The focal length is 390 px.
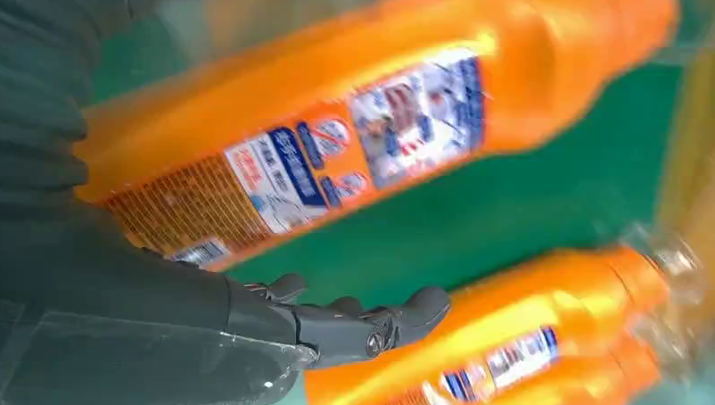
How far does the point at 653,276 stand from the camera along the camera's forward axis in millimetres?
275

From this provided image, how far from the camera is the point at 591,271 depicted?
26.3 cm

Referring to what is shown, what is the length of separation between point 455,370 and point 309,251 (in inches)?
4.89

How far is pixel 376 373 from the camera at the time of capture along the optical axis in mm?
254

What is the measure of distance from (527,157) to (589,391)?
217 millimetres

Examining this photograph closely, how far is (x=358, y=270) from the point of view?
0.873 feet

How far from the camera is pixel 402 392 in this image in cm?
25.4

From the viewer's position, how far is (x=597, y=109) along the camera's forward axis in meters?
0.233

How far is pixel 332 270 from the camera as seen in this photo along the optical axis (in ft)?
0.857

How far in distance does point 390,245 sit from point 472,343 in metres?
0.084

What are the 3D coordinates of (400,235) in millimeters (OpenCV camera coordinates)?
(29, 22, 256)

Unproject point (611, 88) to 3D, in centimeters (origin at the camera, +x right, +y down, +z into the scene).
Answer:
(14.8, -6.7, 22.7)

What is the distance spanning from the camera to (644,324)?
370 mm

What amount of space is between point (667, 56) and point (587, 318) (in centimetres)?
16.6

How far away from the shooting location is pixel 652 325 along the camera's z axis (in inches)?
14.96

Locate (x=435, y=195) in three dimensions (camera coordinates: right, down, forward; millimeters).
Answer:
(49, -4, 244)

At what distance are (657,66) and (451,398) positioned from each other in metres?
0.242
